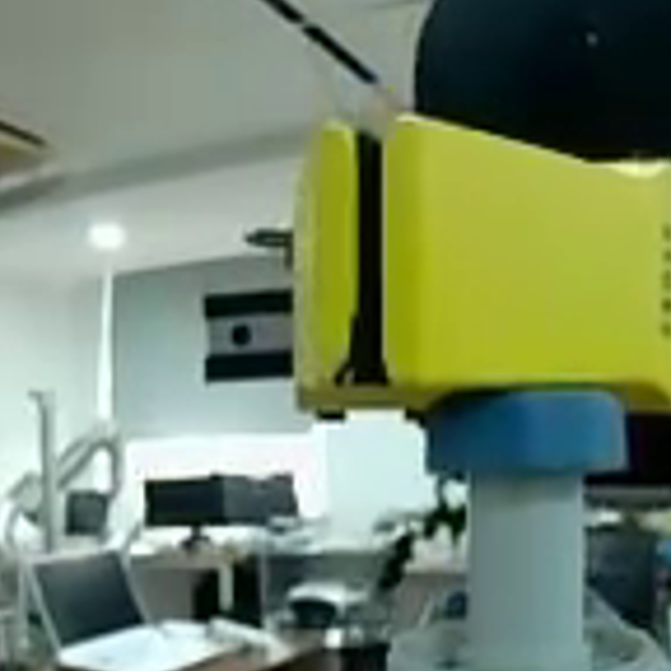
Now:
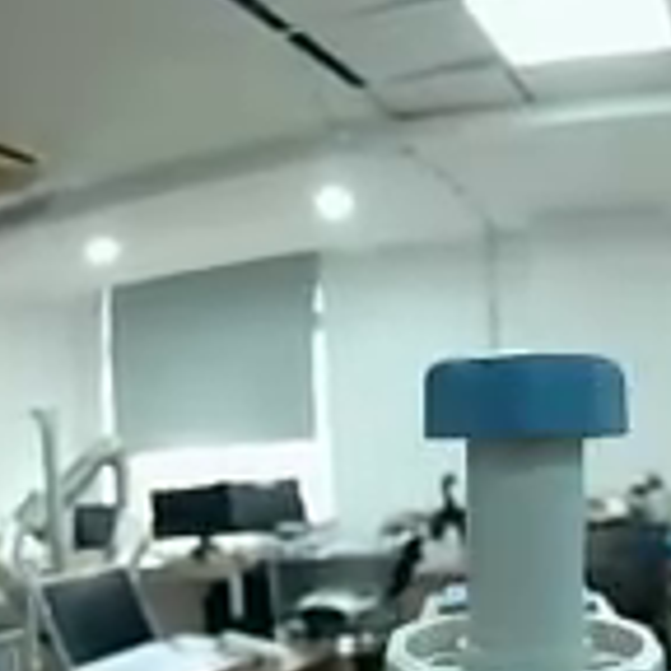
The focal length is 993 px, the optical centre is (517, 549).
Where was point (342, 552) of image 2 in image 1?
[333, 547]
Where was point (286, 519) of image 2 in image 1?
[278, 513]
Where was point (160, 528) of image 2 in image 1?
[152, 517]
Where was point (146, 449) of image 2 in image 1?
[142, 436]
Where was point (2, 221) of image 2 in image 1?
[8, 202]
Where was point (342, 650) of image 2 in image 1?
[330, 642]
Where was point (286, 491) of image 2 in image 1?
[280, 485]
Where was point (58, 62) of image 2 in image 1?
[71, 44]
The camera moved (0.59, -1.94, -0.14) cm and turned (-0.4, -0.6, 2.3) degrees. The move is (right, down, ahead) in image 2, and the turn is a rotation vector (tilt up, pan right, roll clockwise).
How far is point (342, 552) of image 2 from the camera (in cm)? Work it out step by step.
Match in image 1: (333, 547)
Lens distortion: small
Without the rotation = (333, 547) rotated by (0.4, 0.6, -2.3) degrees = (344, 547)
Parallax in y = 547 - 552 = -5 px, too small to triangulate
Estimated depth ≈ 540.4 cm
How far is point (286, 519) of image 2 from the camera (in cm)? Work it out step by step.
Match in image 1: (278, 513)
Lens distortion: small
Without the rotation = (278, 513) rotated by (0.4, 0.6, -2.3) degrees = (288, 516)
Parallax in y = 516 - 519 = -3 px, too small to triangulate
Estimated depth ≈ 571.3 cm
